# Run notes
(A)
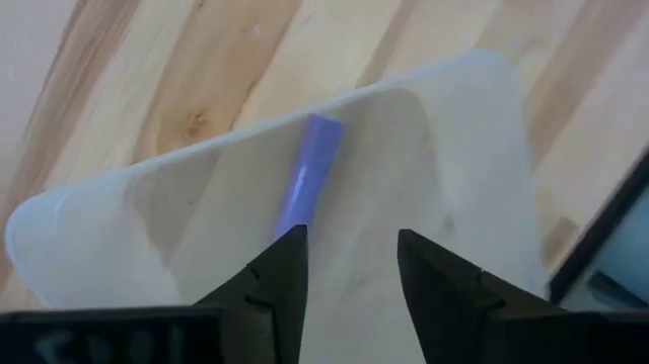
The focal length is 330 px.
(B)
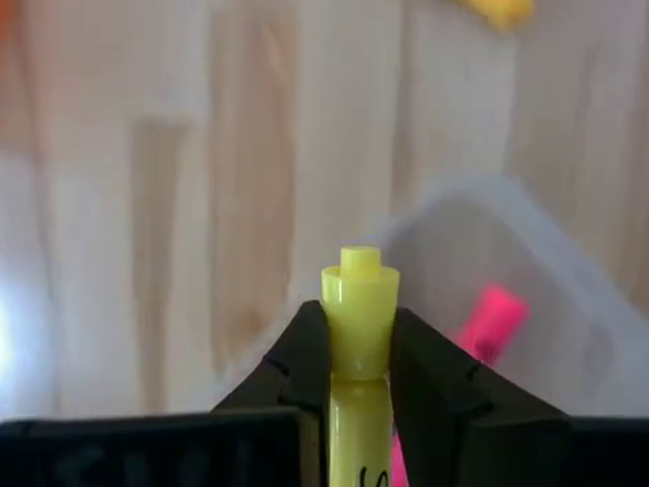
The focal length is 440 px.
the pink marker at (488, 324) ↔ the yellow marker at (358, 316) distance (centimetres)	12.1
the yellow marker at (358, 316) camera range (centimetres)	9.5
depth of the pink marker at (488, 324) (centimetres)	19.5
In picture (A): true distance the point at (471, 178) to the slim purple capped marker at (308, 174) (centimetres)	10.4
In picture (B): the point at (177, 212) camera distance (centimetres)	22.3
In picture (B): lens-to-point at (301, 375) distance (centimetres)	7.0
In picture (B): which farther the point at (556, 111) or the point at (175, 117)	point at (175, 117)
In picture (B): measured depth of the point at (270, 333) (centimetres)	22.4
